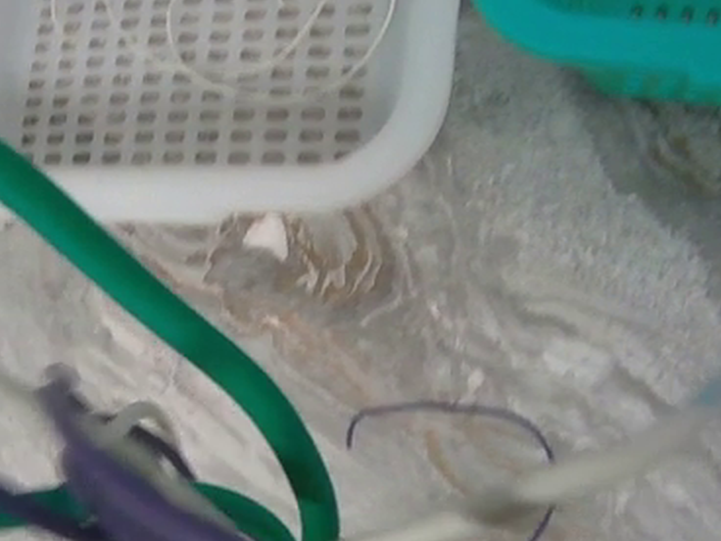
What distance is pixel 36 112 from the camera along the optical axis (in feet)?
1.173

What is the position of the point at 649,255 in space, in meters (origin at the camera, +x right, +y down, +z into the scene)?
(0.106, -0.005, 0.294)

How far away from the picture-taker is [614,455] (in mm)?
282

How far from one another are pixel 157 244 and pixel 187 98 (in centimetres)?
6.7

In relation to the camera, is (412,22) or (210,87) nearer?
(412,22)

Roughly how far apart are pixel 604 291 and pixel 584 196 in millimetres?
37

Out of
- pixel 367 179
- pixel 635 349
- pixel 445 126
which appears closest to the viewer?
pixel 367 179

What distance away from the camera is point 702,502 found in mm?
274

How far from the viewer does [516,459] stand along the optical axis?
28.9cm

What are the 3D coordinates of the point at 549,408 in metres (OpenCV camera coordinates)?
(0.069, 0.051, 0.290)

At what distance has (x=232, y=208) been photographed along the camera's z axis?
0.720 feet

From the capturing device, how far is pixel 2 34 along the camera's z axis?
36.1cm

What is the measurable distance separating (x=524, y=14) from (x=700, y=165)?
0.122 metres

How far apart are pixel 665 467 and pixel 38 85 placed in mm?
319

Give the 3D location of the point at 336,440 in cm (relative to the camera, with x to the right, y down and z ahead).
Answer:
(-1.0, 6.8, 30.4)

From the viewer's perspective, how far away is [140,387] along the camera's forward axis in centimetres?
32.5

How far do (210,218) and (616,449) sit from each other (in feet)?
0.552

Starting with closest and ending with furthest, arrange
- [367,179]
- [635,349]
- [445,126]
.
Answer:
[367,179], [635,349], [445,126]

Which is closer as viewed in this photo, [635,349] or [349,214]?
[635,349]

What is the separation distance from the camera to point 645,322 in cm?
29.0

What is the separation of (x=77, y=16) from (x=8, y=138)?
68mm

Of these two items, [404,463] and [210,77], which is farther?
[210,77]

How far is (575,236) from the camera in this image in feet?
0.988
